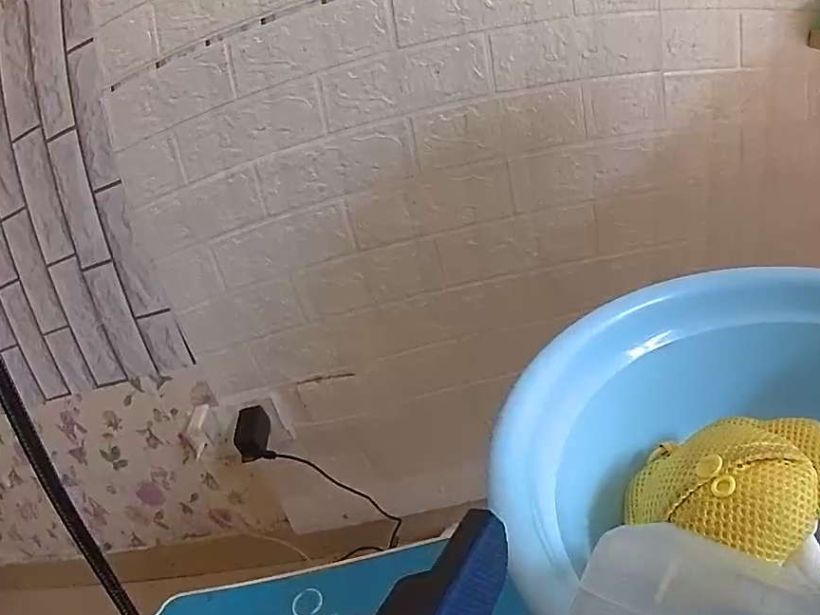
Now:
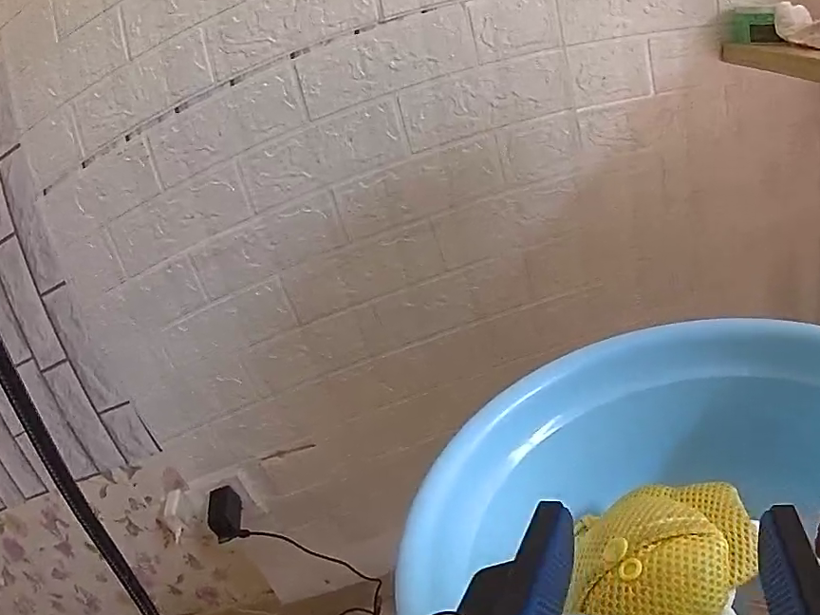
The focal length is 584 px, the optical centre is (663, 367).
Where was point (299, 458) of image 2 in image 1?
[337, 386]
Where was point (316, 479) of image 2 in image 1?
[351, 410]
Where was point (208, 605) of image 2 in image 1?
[219, 528]
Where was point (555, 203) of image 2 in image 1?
[631, 161]
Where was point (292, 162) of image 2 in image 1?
[375, 87]
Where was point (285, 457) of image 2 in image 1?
[323, 384]
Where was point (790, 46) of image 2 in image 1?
out of view
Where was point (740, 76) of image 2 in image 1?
out of view
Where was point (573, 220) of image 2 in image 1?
[647, 180]
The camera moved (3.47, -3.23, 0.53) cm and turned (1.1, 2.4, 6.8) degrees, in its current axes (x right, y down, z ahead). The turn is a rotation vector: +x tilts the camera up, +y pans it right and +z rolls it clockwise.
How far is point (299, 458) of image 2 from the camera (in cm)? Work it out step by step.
Same point in image 1: (337, 386)
Lens distortion: too large to triangulate
Estimated depth ≈ 69.6 cm
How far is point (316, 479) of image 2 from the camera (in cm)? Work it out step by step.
Same point in image 1: (351, 410)
Lens distortion: too large to triangulate
Estimated depth ≈ 72.3 cm
